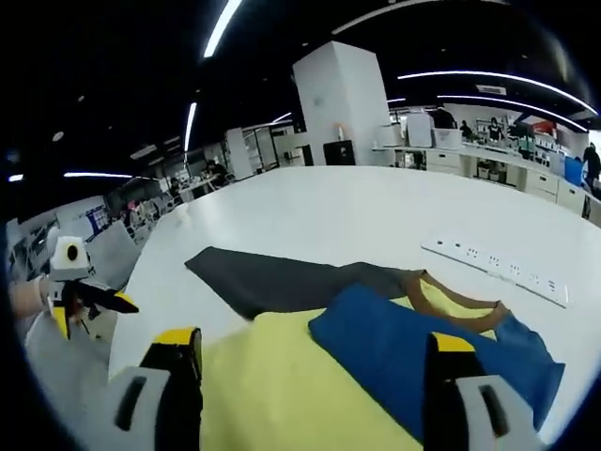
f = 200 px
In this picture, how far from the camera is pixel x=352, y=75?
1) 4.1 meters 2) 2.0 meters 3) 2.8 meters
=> 2) 2.0 meters
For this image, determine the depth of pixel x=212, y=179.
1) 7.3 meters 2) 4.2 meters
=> 2) 4.2 meters
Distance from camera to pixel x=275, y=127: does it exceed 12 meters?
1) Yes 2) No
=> 2) No
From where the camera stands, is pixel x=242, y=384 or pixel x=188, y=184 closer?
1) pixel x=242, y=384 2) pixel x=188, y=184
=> 1) pixel x=242, y=384
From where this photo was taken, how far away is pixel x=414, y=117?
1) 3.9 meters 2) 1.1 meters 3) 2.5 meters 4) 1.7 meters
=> 4) 1.7 meters
